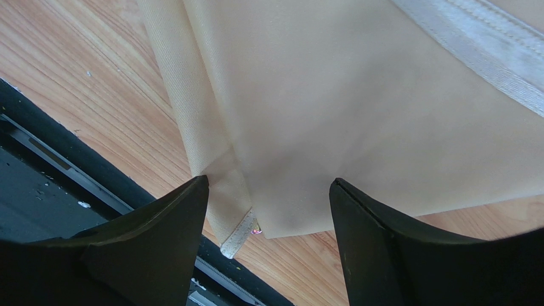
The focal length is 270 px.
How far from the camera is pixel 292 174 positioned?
16.1cm

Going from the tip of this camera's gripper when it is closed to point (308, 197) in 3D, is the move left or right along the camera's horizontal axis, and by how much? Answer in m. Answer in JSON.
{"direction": "right", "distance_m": 0.025}

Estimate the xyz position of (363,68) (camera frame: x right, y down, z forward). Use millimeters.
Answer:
(46, -40, 132)

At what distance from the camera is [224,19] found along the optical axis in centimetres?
12.6

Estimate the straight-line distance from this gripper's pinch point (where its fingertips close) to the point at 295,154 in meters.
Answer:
0.023

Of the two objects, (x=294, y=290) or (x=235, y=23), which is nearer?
(x=235, y=23)

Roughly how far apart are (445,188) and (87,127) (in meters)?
0.209

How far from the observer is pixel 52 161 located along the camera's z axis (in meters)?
0.177

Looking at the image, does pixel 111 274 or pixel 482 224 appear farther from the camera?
pixel 482 224

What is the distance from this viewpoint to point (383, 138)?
149 mm

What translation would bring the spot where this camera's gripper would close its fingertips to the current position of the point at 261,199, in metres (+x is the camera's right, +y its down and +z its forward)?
(-0.004, 0.013, 0.022)

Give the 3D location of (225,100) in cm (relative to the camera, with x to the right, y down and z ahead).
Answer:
(-2.3, -2.7, 14.4)

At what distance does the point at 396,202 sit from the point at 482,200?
0.165ft

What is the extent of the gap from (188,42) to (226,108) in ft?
0.120

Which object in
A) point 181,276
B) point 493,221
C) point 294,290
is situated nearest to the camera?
point 181,276

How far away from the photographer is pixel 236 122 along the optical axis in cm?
14.9

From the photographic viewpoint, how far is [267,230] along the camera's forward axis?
183 millimetres

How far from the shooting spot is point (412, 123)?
0.472 ft

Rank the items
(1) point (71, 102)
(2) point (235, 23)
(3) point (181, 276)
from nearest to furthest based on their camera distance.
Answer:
(3) point (181, 276) → (2) point (235, 23) → (1) point (71, 102)

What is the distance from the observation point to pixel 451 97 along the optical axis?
13.6cm

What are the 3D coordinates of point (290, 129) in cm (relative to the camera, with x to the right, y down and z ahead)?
(1.2, -1.2, 14.9)

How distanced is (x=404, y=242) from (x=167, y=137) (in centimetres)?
13.1

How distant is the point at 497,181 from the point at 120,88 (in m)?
0.215

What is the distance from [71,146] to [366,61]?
17.9 cm

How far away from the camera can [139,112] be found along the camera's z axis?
0.149m

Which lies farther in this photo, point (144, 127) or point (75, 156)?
point (75, 156)

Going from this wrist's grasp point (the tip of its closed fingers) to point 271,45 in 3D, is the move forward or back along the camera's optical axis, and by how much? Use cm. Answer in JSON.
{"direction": "back", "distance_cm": 2.0}
